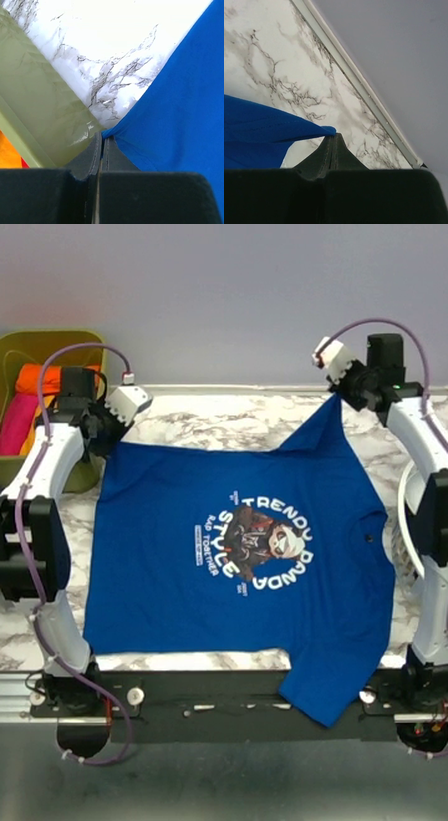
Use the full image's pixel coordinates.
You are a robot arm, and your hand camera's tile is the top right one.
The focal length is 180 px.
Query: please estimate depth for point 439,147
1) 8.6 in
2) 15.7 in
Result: 2) 15.7 in
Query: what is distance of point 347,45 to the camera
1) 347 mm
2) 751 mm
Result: 1) 347 mm
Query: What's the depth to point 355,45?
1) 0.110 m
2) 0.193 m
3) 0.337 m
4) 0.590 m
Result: 3) 0.337 m
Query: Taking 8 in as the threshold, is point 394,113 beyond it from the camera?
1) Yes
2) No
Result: 1) Yes
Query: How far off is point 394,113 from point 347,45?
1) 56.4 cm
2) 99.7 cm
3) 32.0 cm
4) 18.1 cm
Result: 4) 18.1 cm
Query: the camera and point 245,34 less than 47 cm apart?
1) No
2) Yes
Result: 2) Yes
